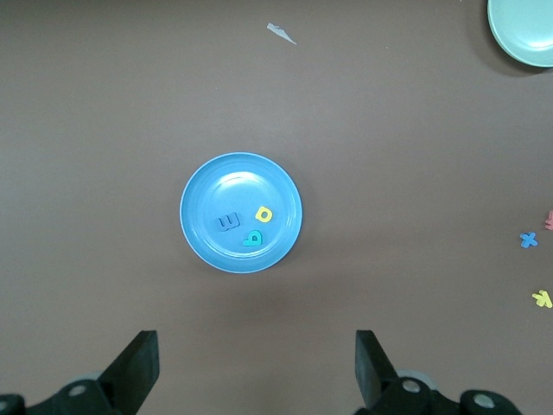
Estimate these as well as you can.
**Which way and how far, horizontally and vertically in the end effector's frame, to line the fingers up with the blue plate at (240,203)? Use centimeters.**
Move 5.5 centimeters left and 4.0 centimeters up.

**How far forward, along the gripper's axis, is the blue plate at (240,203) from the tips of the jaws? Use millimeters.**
Around 401 millimeters forward.

